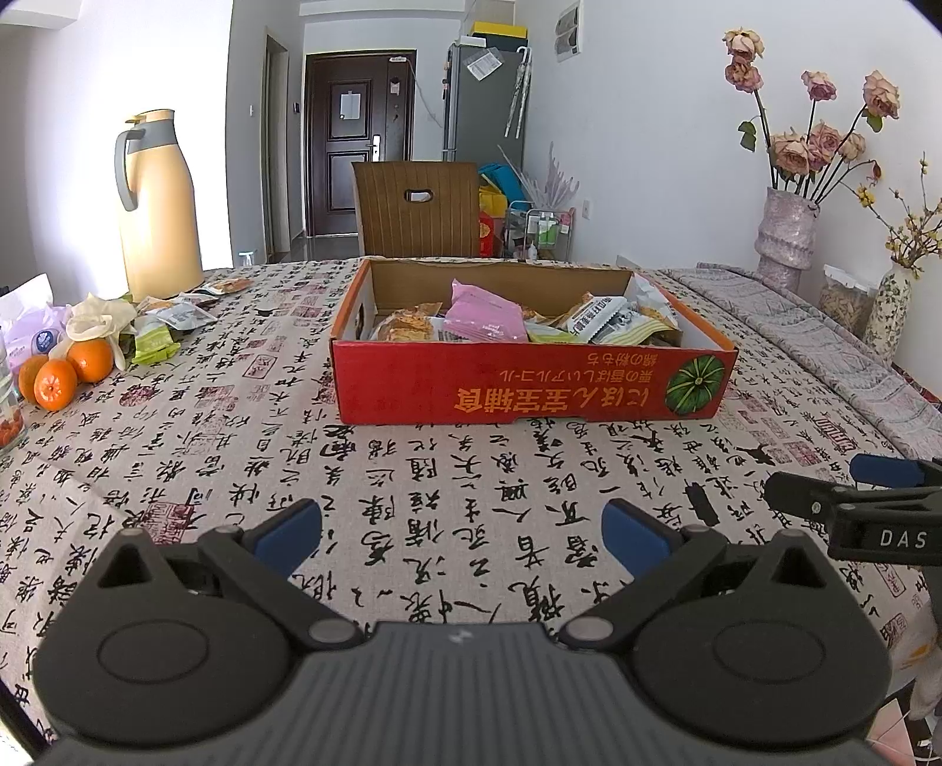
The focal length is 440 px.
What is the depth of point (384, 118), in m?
3.971
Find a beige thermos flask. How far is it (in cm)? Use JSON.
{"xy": [152, 174], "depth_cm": 47.5}
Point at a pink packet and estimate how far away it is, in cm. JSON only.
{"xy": [478, 314], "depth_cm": 35.4}
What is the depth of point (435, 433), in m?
0.323
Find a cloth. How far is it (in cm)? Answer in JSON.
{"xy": [446, 522], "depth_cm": 24.9}
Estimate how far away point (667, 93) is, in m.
1.136
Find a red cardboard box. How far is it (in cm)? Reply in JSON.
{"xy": [387, 384], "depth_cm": 30.6}
